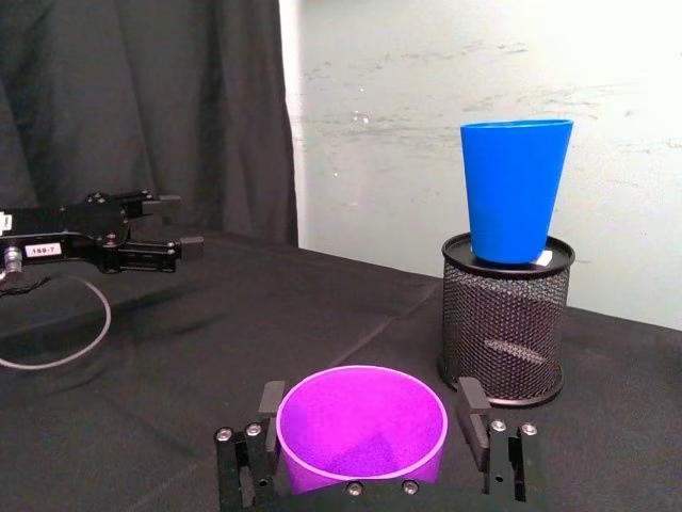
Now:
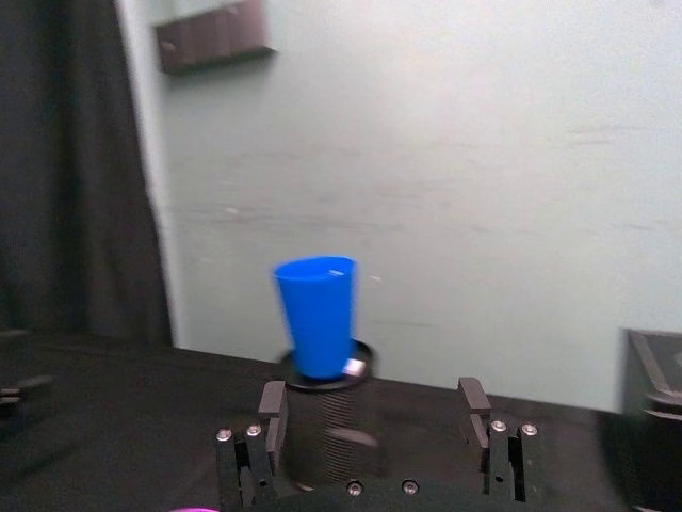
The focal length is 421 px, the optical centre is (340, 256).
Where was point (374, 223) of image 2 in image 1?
hidden
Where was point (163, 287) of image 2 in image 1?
[292, 198]
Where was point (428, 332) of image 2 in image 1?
[581, 269]
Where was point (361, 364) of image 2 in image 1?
[554, 257]
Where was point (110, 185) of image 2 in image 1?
[249, 89]
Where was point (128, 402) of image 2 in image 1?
[264, 289]
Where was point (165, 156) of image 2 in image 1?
[302, 62]
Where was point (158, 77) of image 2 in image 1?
out of view
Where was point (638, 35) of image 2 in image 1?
out of view
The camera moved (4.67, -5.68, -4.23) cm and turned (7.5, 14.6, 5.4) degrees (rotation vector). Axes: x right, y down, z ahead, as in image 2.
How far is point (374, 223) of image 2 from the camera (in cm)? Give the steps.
Same point in image 1: hidden, so can't triangulate
Depth by eye: about 78.4 cm
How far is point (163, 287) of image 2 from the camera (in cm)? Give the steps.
Same point in image 1: (292, 198)
Lens distortion: small
Without the rotation = (292, 198) rotated by (-7.5, -14.6, -5.4) degrees = (175, 262)
Shift in y = 262 - 287 = -25 px
Pixels from centre = 262 - 256 = 6 px
Depth = (focal length * move down - pixels from centre * move ahead) / shift = (421 * (-5.68) - 6 * (-4.23)) / (-25) = (-2391.28 - (-25.38)) / (-25) = -2365.9 / (-25) = 94.6 cm
